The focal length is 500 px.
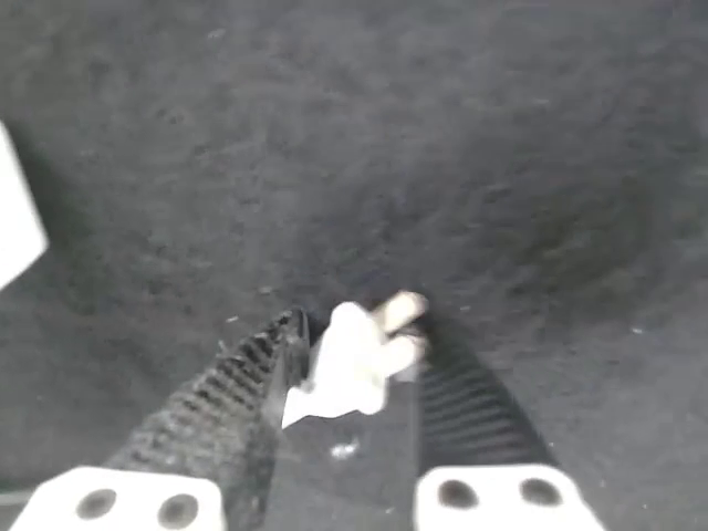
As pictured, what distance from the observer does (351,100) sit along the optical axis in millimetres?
87

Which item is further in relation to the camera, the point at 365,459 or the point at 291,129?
the point at 365,459

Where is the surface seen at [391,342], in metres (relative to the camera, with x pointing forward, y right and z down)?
(0.115, 0.010, 0.020)

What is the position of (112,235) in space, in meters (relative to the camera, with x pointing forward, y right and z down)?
(0.103, -0.048, -0.005)

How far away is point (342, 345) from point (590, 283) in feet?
0.178

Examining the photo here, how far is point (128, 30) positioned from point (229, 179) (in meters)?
0.029

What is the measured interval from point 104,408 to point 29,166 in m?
0.067

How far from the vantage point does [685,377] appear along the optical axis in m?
0.120

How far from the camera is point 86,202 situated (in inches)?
3.90

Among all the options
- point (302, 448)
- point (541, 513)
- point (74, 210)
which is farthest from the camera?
point (302, 448)

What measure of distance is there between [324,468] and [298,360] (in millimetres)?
44

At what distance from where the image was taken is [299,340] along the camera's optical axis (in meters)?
0.113

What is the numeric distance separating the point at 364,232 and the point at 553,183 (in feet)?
0.121

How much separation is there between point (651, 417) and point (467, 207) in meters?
0.079

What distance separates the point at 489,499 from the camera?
74 millimetres

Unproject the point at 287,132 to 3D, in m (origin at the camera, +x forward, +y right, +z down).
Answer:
(0.091, -0.011, -0.023)

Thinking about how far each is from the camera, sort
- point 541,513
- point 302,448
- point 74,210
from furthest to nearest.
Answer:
point 302,448 → point 74,210 → point 541,513

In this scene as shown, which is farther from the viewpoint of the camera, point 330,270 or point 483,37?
point 330,270

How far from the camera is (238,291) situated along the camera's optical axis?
110 millimetres

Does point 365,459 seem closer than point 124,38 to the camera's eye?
No

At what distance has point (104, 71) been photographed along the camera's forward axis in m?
0.086

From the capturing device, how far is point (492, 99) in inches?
3.41

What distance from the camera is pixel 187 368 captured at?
122 mm
